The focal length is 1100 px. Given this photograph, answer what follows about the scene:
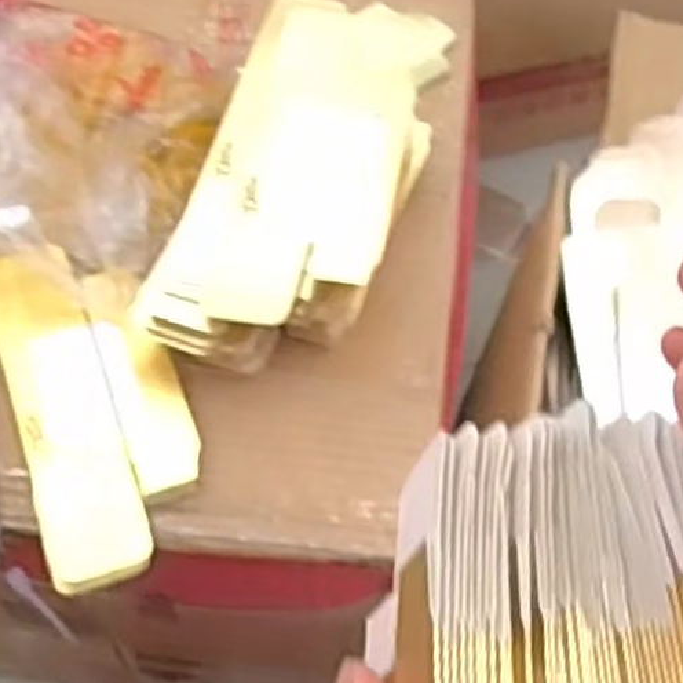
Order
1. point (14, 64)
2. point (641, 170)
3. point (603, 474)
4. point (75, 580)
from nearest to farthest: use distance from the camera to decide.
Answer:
point (603, 474), point (75, 580), point (14, 64), point (641, 170)

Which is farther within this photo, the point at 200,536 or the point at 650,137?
the point at 650,137

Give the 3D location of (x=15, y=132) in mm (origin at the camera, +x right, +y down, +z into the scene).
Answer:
(-179, -114, 601)

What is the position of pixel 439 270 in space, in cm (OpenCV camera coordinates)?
(5.5, -4.0, 61.7)

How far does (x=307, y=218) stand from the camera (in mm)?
537

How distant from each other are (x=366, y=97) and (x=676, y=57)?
0.984 ft

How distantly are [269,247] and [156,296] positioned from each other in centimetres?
5.9

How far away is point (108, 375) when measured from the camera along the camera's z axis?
1.809 feet

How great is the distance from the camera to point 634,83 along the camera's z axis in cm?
73.6

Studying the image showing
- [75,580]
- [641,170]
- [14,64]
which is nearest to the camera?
[75,580]

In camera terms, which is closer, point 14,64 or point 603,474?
point 603,474

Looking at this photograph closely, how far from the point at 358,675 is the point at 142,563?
260 mm

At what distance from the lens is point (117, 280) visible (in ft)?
1.854

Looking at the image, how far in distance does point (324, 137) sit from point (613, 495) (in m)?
0.319

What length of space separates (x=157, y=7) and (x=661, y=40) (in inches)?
13.88

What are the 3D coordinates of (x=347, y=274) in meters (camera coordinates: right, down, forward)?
(0.003, -0.032, 0.527)

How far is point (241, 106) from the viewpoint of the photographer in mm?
577

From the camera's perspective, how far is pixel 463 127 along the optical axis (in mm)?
668

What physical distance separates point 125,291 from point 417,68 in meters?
0.245

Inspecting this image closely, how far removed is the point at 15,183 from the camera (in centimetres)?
57.7

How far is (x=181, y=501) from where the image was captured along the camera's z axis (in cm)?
53.5

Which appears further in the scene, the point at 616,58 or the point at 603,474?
the point at 616,58

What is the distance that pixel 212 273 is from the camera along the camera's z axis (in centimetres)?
52.6
